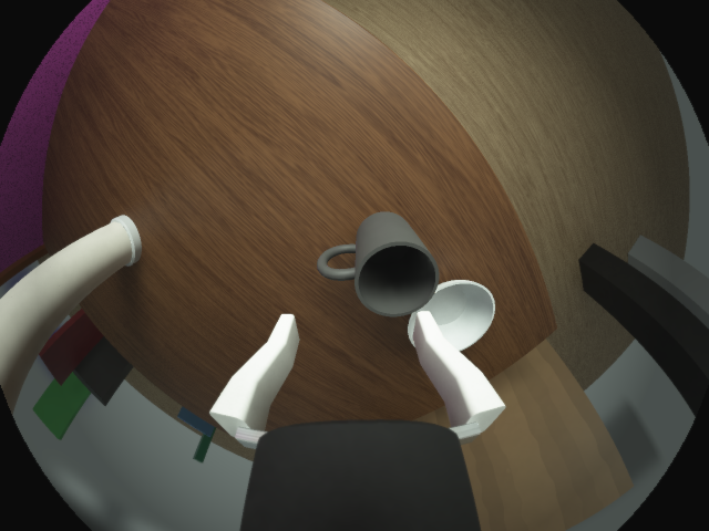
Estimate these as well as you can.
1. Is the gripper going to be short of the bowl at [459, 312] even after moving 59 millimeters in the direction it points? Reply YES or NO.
YES
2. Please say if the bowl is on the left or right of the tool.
right
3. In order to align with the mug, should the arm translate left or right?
right
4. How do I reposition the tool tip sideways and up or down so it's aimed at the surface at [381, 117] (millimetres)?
right by 29 / up by 135
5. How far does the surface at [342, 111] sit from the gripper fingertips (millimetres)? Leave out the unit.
215
